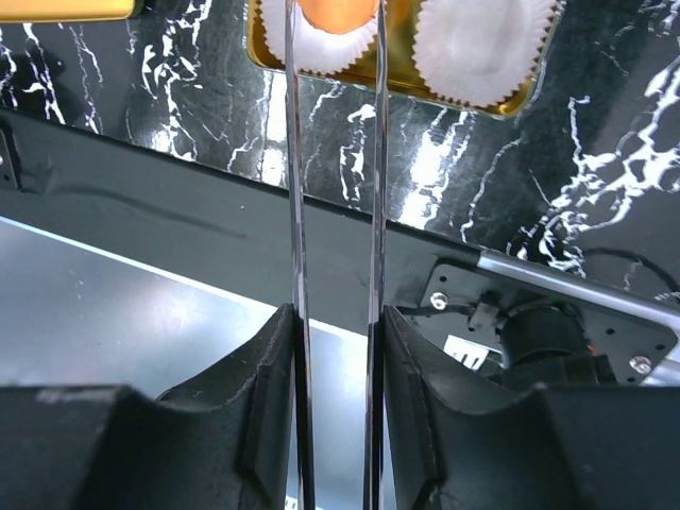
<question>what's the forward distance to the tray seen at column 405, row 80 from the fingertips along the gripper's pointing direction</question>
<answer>6.9 inches</answer>
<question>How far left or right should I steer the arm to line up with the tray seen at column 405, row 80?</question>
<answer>Right by 1.6 inches</answer>
